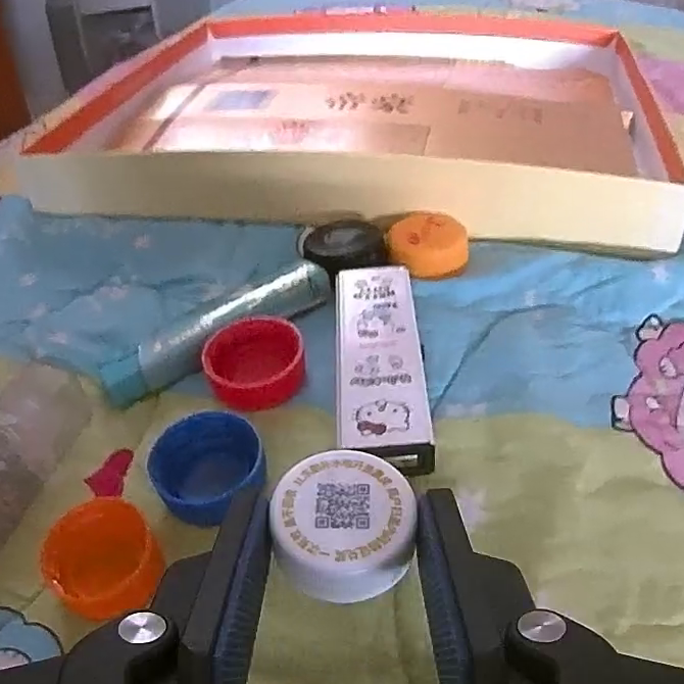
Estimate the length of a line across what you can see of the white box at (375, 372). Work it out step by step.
Physical span ≈ 2.4 cm
Opposite edges: (338, 376), (423, 369)
Span in pixels = √((423 - 338)² + (376 - 369)²) = 85 px
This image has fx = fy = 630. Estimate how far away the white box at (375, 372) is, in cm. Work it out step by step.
Depth = focal length × physical span / span in pixels = 630 × 2.4 / 85 = 17.8 cm
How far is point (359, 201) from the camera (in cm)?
24.1
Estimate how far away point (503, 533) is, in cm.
14.5
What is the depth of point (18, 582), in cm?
14.3
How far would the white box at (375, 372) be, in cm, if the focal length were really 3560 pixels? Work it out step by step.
Depth = focal length × physical span / span in pixels = 3560 × 2.4 / 85 = 100.5 cm
